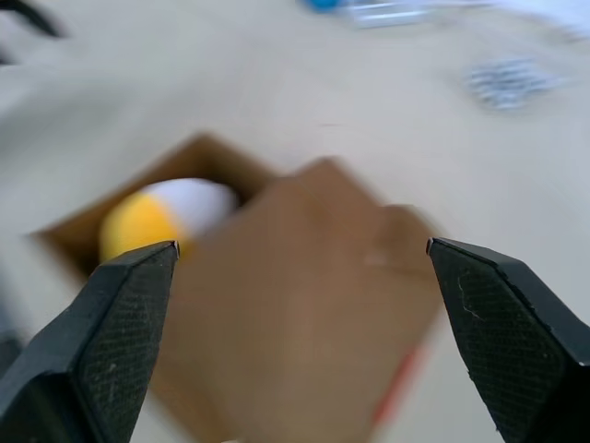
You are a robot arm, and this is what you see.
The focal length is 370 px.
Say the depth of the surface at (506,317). Estimated at 6.7 cm.
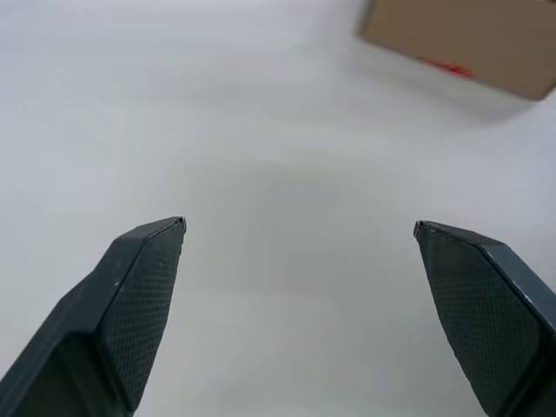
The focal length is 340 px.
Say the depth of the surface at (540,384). Estimated at 5.7 cm.
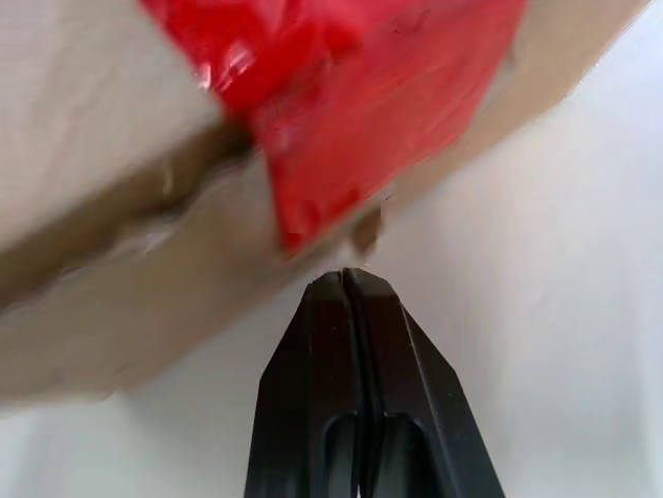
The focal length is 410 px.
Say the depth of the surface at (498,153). Estimated at 11.0 cm.
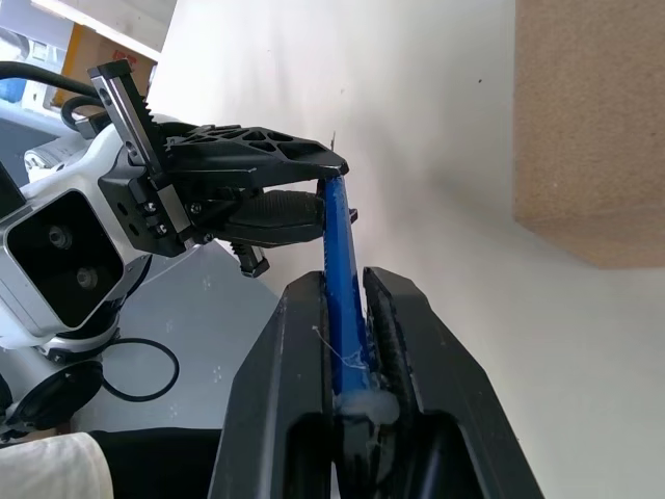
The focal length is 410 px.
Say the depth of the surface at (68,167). Estimated at 16.2 cm.
